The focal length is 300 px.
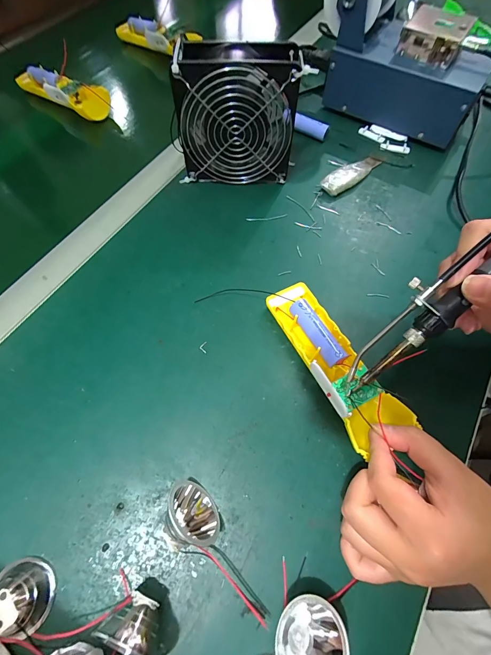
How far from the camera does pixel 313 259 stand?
1.084 ft

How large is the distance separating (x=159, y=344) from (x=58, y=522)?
0.156 metres

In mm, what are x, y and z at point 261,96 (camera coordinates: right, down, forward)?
(15, -217, 294)

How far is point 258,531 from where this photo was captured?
22.3cm

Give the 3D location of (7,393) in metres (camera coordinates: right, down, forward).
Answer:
(-0.206, 0.058, 0.262)

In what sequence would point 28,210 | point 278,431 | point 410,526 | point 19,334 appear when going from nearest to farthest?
point 410,526
point 278,431
point 19,334
point 28,210

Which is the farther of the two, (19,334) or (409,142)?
(409,142)

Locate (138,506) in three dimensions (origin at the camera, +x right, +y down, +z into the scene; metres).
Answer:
(-0.082, 0.137, 0.229)

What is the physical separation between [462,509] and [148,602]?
0.203 m

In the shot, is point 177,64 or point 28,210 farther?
point 28,210

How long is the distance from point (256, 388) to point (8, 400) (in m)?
0.213

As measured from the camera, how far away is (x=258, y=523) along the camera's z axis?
8.86 inches

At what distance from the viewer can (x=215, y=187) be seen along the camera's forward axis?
0.380 m

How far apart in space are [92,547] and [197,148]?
38.2 cm

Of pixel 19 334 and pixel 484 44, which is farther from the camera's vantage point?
pixel 484 44

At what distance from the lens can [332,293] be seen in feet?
1.029

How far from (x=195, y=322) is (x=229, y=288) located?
5.1 centimetres

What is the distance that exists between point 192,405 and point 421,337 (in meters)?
0.188

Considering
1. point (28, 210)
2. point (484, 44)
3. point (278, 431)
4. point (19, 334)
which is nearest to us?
point (278, 431)

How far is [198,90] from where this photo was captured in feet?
0.954

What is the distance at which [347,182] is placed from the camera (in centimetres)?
36.9

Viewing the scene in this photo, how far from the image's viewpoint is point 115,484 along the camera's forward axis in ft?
0.772

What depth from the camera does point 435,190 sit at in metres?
0.375
